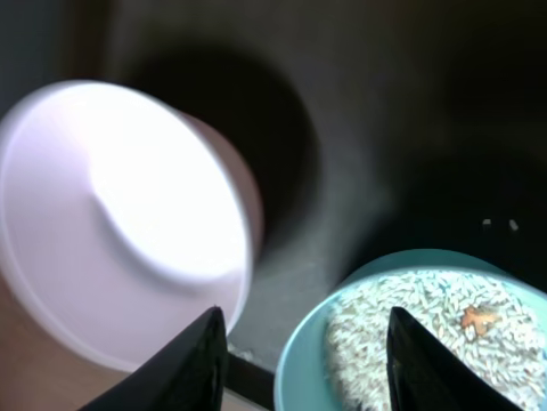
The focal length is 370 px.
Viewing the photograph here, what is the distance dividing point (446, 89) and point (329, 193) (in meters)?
0.06

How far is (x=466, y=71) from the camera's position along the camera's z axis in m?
0.14

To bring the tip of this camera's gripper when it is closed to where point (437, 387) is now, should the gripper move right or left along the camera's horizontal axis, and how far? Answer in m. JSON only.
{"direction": "right", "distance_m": 0.020}

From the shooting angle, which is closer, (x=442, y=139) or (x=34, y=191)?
(x=442, y=139)

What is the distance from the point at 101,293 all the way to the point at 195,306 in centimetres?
4.6

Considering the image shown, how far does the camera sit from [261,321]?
0.632 ft

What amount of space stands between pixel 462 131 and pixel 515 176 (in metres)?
0.03

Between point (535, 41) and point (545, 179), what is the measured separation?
0.170ft

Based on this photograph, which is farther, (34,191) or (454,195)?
(34,191)

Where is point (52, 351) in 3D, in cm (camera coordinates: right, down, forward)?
(-14.3, 9.5, 25.1)

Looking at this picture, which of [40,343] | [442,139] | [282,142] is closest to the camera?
[442,139]

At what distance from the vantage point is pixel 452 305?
0.499 feet

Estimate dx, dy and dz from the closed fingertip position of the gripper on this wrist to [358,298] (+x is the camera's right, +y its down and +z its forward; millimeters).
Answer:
(31, 7, 70)

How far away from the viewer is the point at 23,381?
26.9 centimetres

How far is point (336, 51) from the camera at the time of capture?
0.15 metres

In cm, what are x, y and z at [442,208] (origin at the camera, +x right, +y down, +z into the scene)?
(7.2, 0.1, 15.1)

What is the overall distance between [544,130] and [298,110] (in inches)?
3.81

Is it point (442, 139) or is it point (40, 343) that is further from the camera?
point (40, 343)

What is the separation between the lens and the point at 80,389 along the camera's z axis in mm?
254

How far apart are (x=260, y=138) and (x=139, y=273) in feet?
0.32

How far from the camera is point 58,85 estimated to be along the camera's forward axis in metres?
0.19

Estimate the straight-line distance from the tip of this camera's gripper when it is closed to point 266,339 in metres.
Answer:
0.11

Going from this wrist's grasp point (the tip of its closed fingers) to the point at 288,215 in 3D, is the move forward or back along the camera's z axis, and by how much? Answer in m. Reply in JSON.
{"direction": "forward", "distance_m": 0.078}

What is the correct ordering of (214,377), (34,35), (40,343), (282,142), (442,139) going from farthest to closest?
1. (40,343)
2. (34,35)
3. (282,142)
4. (442,139)
5. (214,377)

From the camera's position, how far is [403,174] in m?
0.15

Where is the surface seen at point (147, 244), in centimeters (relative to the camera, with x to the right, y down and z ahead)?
(-6.4, 2.0, 19.6)

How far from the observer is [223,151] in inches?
6.56
